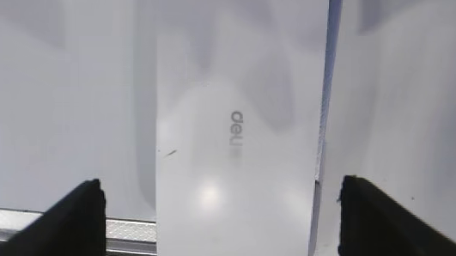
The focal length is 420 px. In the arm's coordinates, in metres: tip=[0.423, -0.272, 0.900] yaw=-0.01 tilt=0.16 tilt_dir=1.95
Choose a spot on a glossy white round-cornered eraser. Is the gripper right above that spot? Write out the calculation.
Glossy white round-cornered eraser: pixel (242, 20)
Spot straight below the gripper: (224, 154)
Offset right in the picture ≈ 0.006 m
Offset up in the picture ≈ 0.049 m
Picture right, in the arm's axes = (cos(yaw), sin(yaw)) = (cos(-0.01), sin(-0.01)) = (1.000, -0.010)
Picture up, in the arm's axes = (-sin(yaw), cos(yaw)) = (0.010, 1.000)
Move = offset right × picture right + offset up × picture up = 0.006 × (1.000, -0.010) + 0.049 × (0.010, 1.000) = (0.006, 0.049) m
New position = tip + move = (0.423, -0.272) + (0.006, 0.049) = (0.429, -0.223) m
Distance to move = √(0.006² + 0.049²) = 0.049 m
Lined up (within 0.02 m)? 0.049 ≥ 0.02, so no
